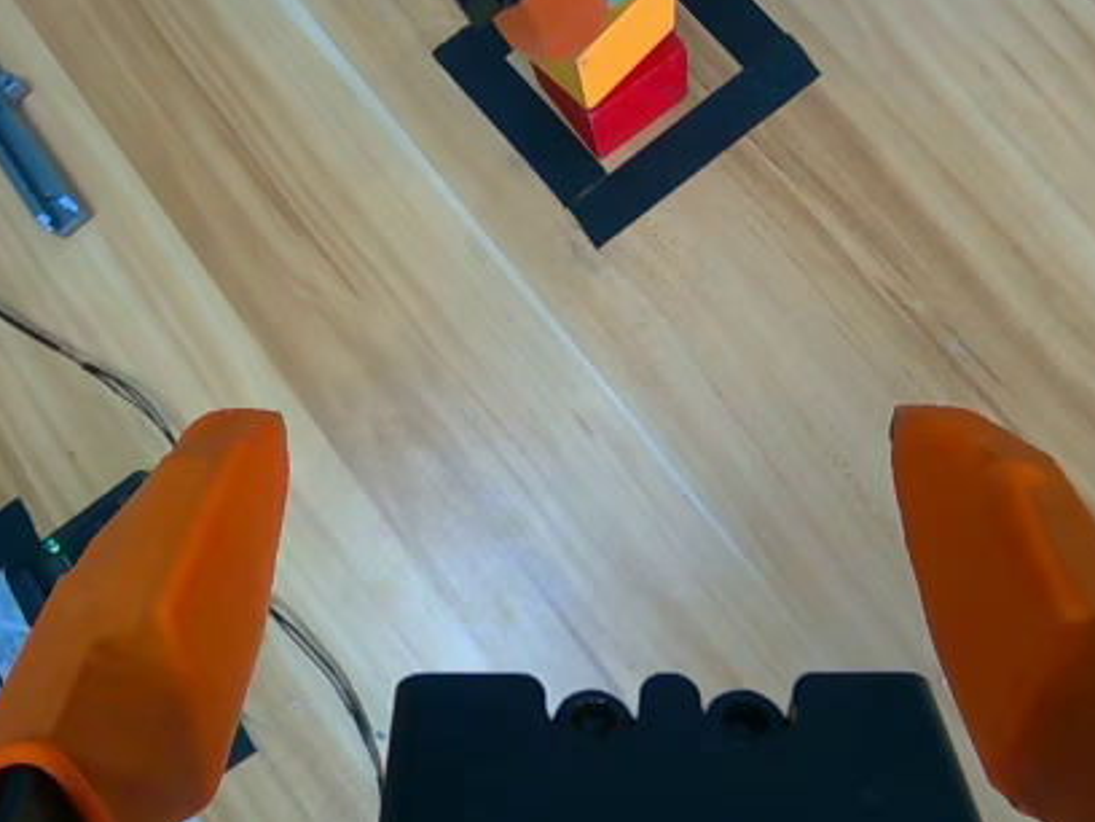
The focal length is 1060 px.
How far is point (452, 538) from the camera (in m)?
0.370
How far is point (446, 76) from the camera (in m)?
0.398
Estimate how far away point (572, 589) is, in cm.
36.2
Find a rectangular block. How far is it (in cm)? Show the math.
Pixel: (642, 22)
Endpoints: (559, 85), (674, 12)
Apparent span = sqrt((674 - 559)^2 + (85 - 12)^2) = 136 px
Actual span ≈ 4.2 cm
Distance from the camera = focal length * actual span / apparent span = 1060 * 4.2 / 136 = 32.7 cm
